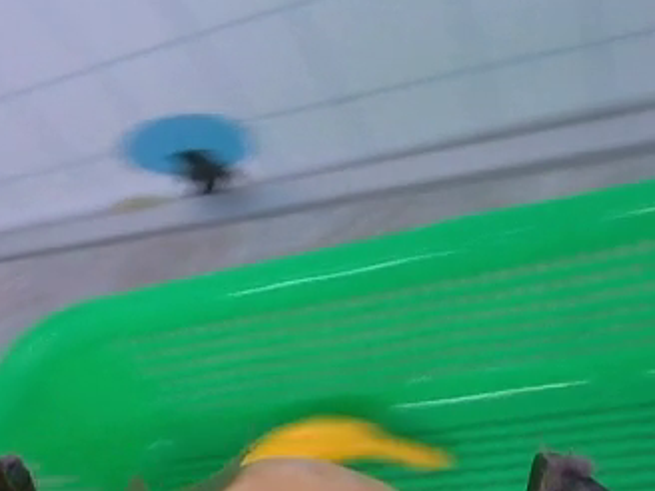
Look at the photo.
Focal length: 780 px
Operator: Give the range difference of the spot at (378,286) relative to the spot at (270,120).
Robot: -151mm.
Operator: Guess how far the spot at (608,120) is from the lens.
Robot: 440mm.
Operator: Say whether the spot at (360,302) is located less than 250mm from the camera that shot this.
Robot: No.
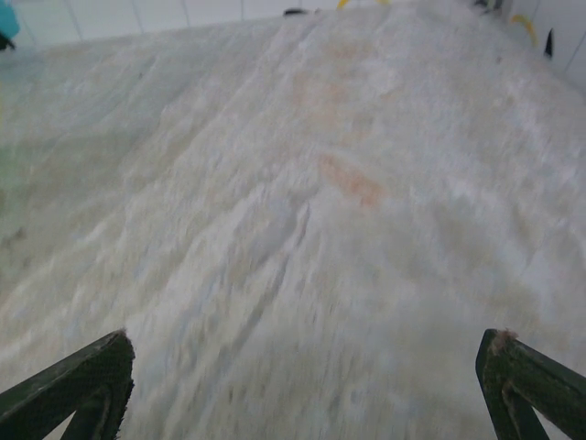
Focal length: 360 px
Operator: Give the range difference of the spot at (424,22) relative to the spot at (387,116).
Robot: 112mm.
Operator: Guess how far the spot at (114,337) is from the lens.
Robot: 88mm.
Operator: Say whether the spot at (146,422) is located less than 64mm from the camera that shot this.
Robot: No.
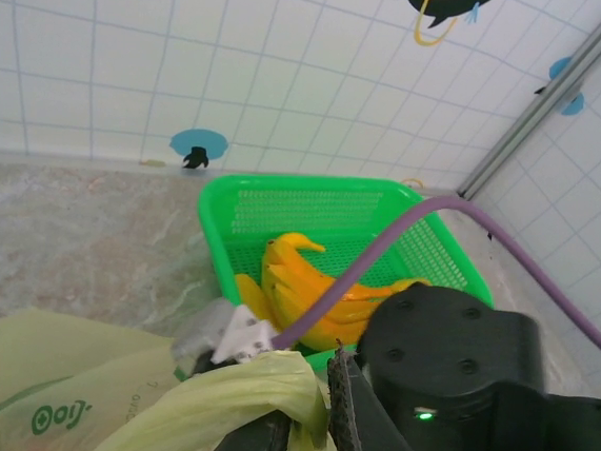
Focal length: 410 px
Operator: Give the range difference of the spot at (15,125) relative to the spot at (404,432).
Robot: 389mm.
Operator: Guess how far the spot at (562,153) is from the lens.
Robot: 793mm.
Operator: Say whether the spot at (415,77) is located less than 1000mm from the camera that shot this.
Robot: Yes.
